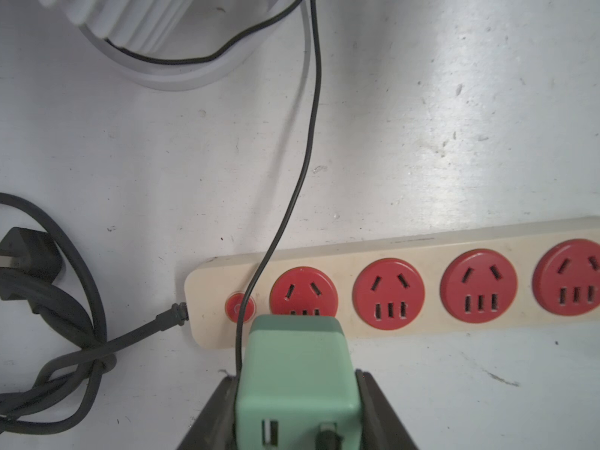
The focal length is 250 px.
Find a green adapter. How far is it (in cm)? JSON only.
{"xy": [297, 396], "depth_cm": 7.3}
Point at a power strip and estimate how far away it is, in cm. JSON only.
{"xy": [490, 285], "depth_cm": 12.7}
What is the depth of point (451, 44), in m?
0.138
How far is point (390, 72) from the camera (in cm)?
14.2
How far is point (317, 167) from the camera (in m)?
0.152
